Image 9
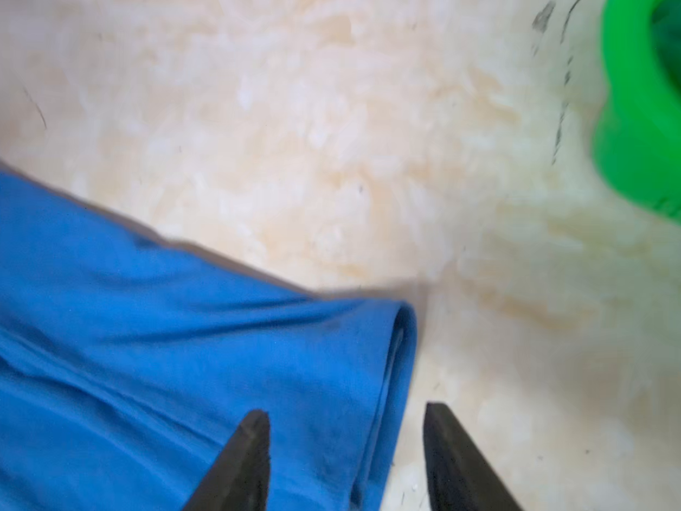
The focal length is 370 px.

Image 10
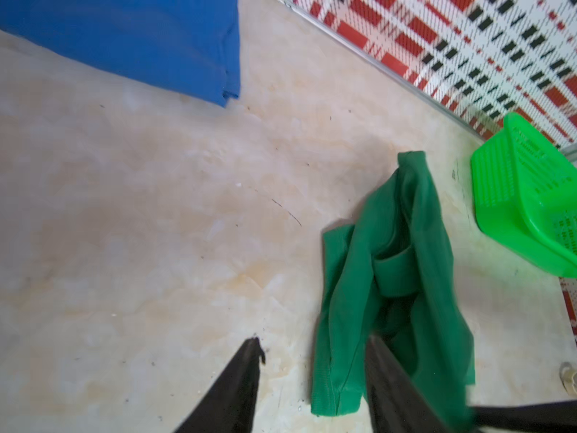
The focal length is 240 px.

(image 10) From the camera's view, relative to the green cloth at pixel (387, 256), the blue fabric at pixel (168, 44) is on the left.
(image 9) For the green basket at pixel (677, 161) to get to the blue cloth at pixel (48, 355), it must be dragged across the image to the left.
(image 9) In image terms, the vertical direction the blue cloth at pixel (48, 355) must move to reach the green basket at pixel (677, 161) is up.
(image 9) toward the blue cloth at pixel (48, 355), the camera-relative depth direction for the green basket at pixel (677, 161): farther
